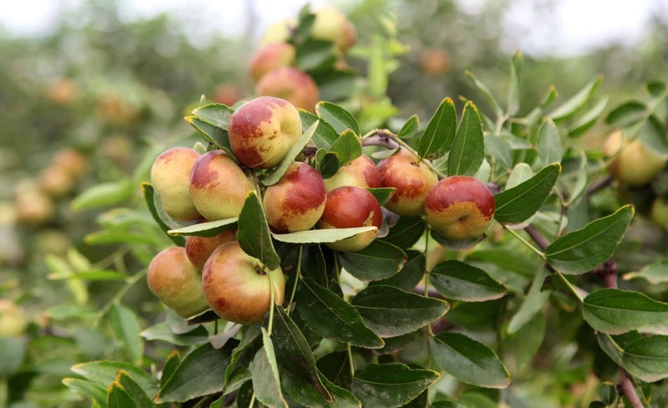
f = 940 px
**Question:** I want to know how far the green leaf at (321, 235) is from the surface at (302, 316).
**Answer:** 0.046 m

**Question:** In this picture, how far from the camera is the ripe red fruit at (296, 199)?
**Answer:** About 0.412 m.

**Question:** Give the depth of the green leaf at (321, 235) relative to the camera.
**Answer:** The camera is 0.406 m from the green leaf at (321, 235).

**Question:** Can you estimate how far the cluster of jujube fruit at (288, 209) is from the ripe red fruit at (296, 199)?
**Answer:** Straight line: 0.005 m.

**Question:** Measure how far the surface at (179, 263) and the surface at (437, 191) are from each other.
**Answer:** Looks like 0.131 m.

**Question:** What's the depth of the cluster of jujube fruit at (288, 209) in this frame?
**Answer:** Roughly 0.413 m from the viewpoint.

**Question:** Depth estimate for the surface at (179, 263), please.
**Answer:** Estimated at 0.462 m.

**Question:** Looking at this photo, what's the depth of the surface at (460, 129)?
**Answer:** The surface at (460, 129) sits about 0.459 m away.

